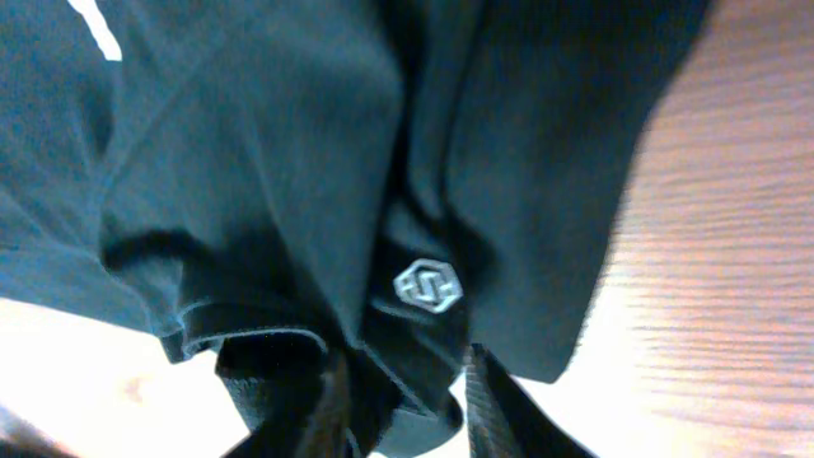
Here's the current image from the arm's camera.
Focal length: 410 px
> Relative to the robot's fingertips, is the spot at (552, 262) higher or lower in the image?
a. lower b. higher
b
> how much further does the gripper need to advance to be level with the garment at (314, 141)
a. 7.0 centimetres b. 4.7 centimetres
a
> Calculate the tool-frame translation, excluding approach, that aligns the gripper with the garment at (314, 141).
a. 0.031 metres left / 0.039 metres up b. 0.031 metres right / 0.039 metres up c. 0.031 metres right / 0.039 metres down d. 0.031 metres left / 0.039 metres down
a
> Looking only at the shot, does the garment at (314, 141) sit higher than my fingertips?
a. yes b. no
a
